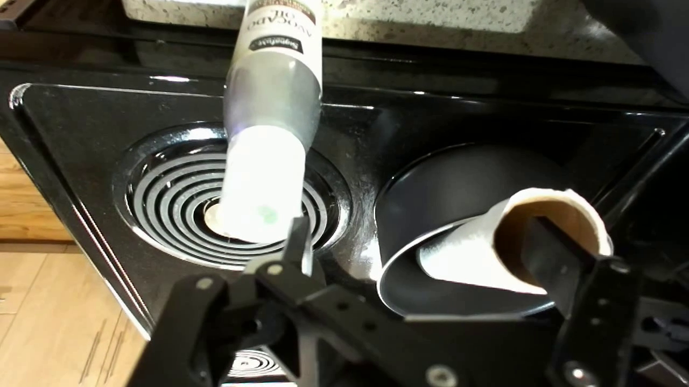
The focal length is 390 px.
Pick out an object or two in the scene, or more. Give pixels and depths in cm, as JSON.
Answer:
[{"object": "stove", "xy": [366, 126], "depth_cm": 33.3}]

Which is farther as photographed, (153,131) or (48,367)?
(48,367)

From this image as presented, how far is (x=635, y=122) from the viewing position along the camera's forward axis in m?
0.338

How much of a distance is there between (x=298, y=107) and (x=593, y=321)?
0.491 feet

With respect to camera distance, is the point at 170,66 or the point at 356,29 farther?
the point at 356,29

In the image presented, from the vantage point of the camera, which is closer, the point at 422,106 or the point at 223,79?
the point at 223,79

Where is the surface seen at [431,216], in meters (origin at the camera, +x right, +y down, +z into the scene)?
(0.067, 0.017, 0.311)

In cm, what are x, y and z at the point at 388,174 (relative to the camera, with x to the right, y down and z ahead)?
(4.0, -1.9, 38.0)

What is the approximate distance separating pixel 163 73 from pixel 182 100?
0.079 feet

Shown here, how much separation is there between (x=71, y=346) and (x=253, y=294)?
199.9cm

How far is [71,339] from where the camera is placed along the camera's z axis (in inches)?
65.63

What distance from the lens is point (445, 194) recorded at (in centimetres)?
31.8

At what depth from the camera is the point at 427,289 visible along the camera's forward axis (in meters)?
0.429

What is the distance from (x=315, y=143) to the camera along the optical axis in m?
0.345

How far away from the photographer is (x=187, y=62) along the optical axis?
29.6 centimetres

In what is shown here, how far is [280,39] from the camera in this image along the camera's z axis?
21.3 centimetres

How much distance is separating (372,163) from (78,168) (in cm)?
26.3

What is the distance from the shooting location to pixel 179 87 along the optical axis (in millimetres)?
293
